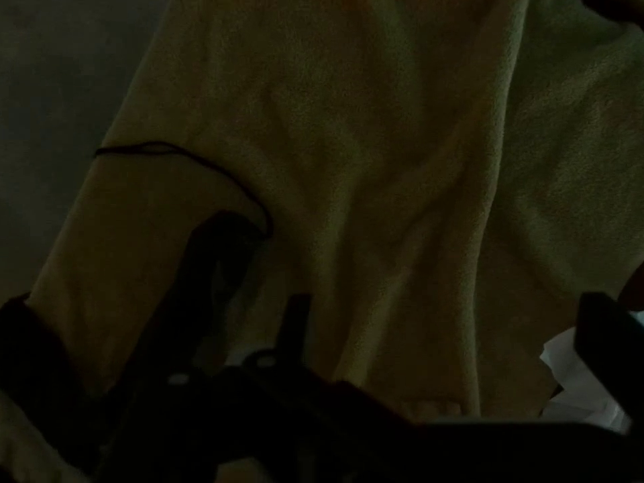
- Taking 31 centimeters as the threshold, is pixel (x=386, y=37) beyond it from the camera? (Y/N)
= Y
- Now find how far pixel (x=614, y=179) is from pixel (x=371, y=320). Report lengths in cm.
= 29.0
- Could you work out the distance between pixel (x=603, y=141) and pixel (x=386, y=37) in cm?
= 24.4
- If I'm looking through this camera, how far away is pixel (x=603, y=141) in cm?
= 47.8
